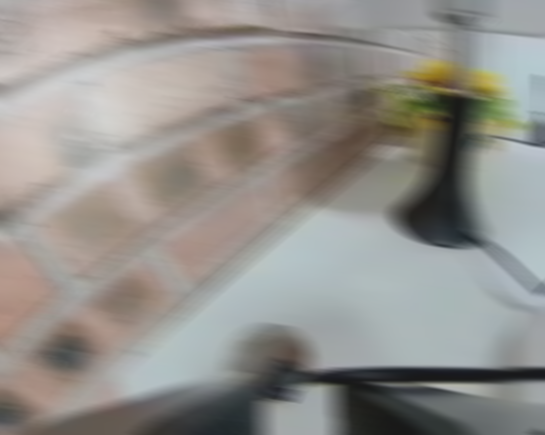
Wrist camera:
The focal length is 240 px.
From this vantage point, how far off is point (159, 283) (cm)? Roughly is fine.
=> 18
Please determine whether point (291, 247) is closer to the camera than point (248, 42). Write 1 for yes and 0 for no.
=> 0
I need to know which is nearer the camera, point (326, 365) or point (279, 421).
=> point (279, 421)
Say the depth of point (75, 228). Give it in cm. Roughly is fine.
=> 13
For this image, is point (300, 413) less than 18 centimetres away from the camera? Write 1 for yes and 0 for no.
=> 1
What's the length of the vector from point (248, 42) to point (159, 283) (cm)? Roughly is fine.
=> 22
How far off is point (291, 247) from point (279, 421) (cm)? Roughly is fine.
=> 16
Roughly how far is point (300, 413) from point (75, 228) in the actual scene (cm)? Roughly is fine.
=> 18
